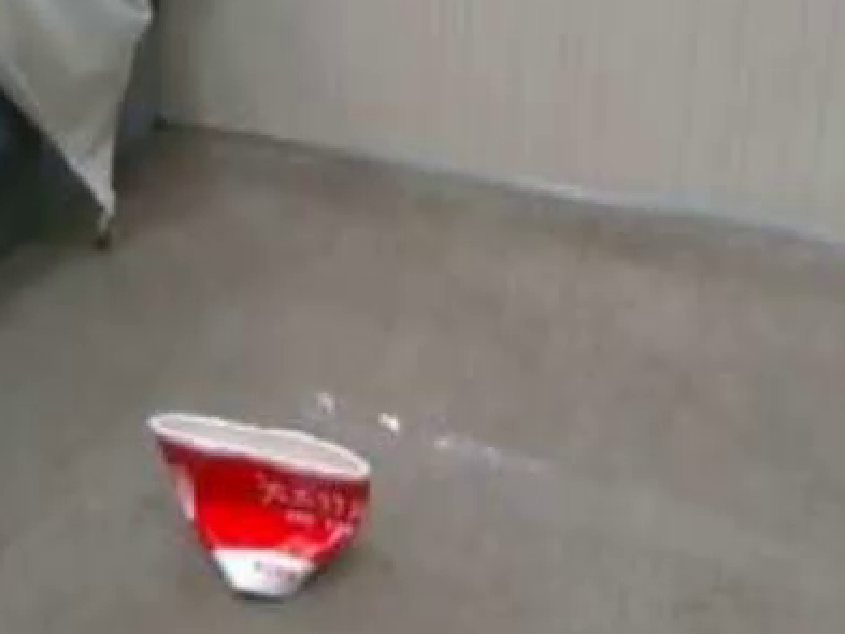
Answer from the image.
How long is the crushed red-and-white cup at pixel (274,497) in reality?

12.7 cm

